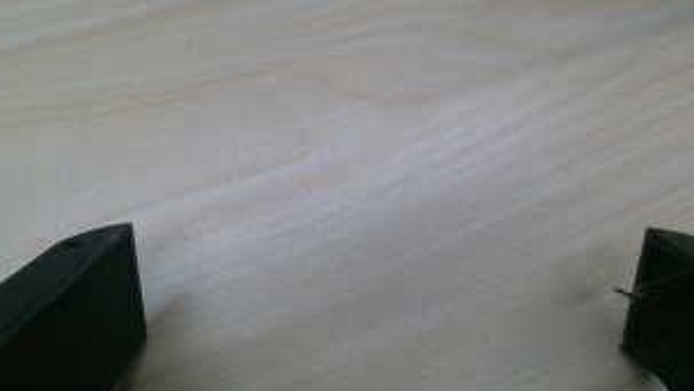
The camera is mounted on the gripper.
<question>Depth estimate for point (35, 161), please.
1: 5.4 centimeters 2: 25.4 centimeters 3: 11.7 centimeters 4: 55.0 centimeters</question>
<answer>3</answer>
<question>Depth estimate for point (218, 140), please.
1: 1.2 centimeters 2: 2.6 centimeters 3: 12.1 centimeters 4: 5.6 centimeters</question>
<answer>3</answer>
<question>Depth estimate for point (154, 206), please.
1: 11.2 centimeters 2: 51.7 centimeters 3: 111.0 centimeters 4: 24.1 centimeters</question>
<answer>1</answer>
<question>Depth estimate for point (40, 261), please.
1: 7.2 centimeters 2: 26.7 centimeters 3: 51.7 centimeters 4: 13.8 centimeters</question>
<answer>1</answer>
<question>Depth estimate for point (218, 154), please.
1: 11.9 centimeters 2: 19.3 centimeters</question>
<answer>1</answer>
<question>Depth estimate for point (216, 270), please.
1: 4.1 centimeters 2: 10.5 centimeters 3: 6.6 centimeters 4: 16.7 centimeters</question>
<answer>2</answer>
